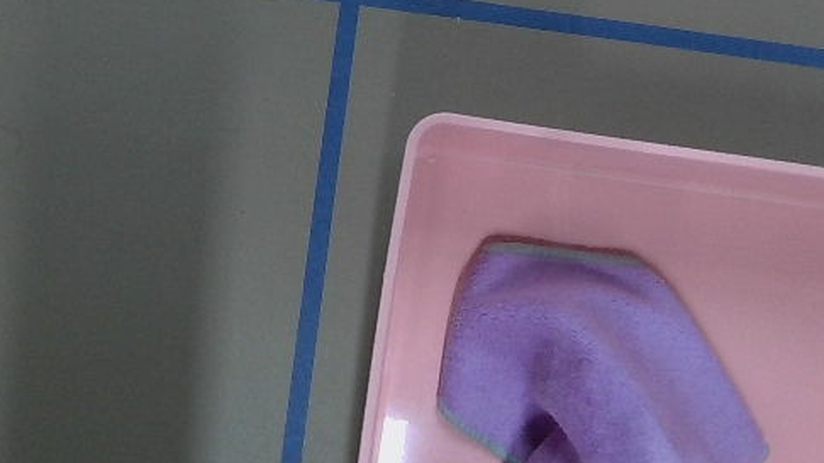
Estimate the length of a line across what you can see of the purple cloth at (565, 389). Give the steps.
Physical size ~ 12.5 cm
Edges: (474, 438), (692, 321)
Apparent size = sqrt((692 - 474)**2 + (438 - 321)**2) = 247 px
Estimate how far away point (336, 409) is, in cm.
39.9
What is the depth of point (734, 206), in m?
0.412
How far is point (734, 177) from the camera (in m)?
0.407
